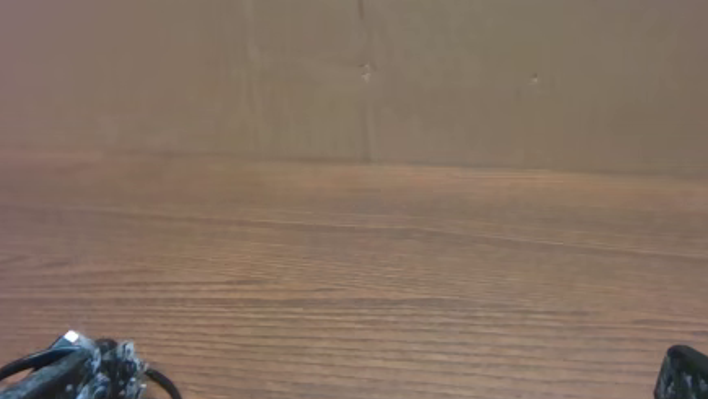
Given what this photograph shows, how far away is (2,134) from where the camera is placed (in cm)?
81.2

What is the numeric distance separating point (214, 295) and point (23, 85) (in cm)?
52.3

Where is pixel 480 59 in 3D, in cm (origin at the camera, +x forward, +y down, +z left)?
(57.1, -15.5, -14.1)

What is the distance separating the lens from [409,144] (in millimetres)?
639

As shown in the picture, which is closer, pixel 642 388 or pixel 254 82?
pixel 642 388

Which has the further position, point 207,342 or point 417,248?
point 417,248

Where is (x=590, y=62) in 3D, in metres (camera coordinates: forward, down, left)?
(0.539, -0.147, -0.253)

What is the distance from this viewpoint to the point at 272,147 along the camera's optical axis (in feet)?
2.279

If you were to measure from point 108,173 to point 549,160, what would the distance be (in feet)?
1.788

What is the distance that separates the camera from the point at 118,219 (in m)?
0.575

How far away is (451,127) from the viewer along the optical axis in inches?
24.17

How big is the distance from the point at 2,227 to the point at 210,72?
279 mm

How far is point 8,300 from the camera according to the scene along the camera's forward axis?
46.0 centimetres

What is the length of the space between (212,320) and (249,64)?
13.75 inches

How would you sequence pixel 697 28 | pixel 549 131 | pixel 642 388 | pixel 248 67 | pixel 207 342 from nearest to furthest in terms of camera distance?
pixel 642 388, pixel 207 342, pixel 697 28, pixel 549 131, pixel 248 67

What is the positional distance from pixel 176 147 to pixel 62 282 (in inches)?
11.56

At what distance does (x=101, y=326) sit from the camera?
41.8cm

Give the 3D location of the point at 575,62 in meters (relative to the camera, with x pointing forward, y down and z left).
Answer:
(0.544, -0.147, -0.239)

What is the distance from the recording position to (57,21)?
0.699 m

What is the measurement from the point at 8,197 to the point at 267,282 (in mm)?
390

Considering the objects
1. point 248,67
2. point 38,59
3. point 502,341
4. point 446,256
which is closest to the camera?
point 502,341

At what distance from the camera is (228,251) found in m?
0.499

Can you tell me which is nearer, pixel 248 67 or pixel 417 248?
pixel 417 248
